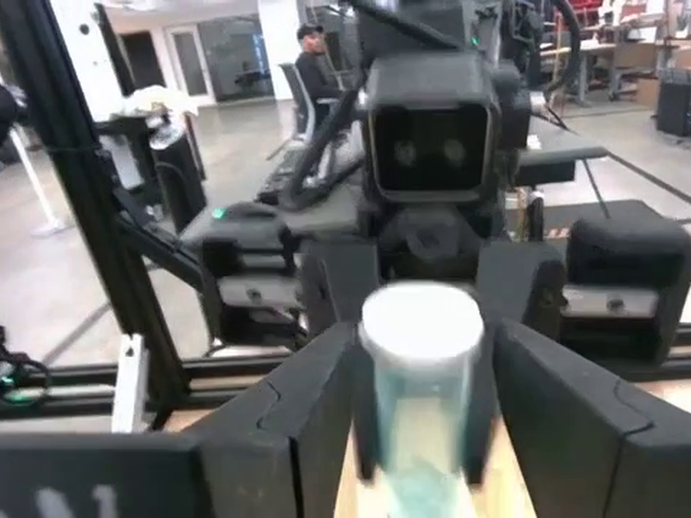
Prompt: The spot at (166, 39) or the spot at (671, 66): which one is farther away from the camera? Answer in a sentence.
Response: The spot at (166, 39), it's more distant.

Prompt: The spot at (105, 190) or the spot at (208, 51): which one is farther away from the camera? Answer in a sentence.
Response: The farther one is the spot at (208, 51).

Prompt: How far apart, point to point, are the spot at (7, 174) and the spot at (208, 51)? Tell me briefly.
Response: Roughly 2.87 m in a straight line.

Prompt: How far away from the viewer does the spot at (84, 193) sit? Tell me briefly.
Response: Somewhere near 0.44 m.

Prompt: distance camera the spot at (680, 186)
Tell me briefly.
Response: Roughly 2.98 m.

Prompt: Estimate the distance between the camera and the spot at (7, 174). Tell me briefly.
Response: Close to 5.69 m.

